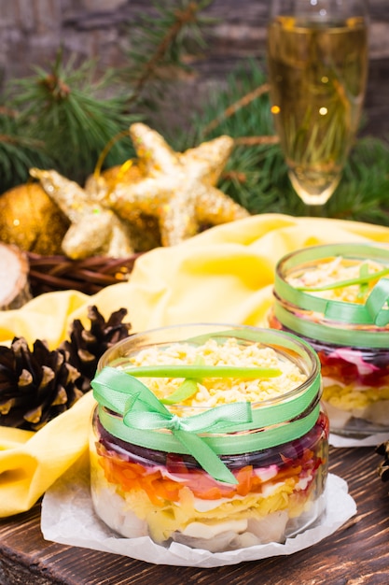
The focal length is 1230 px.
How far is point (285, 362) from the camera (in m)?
0.555
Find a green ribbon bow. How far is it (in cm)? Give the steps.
Pixel: (160, 419)
Edge pixels: (91, 385), (235, 478)
Apparent size = √((235 - 91)² + (478 - 385)²) = 171 px
Real size ≈ 6.9 cm
Distance = focal length × real size / apparent size = 1230 × 6.9 / 171 = 49.6 cm
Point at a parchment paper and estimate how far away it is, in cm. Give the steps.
Pixel: (97, 536)
Edge pixels: (41, 522), (338, 528)
Apparent size = √((338 - 41)² + (528 - 522)²) = 297 px
Real size ≈ 12.7 cm
Distance = focal length × real size / apparent size = 1230 × 12.7 / 297 = 52.6 cm
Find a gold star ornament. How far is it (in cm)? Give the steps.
Pixel: (175, 186)
Edge pixels: (118, 184), (246, 210)
Apparent size = √((246 - 118)² + (210 - 184)²) = 131 px
Real size ≈ 8.7 cm
Distance = focal length × real size / apparent size = 1230 × 8.7 / 131 = 81.7 cm
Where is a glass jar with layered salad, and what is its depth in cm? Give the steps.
Pixel: (209, 436)
Edge pixels: (91, 436), (326, 436)
Apparent size = 326 - 91 = 235 px
Real size ≈ 9.7 cm
Distance = focal length × real size / apparent size = 1230 × 9.7 / 235 = 50.8 cm
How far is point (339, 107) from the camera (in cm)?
79.7
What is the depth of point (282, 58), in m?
0.791
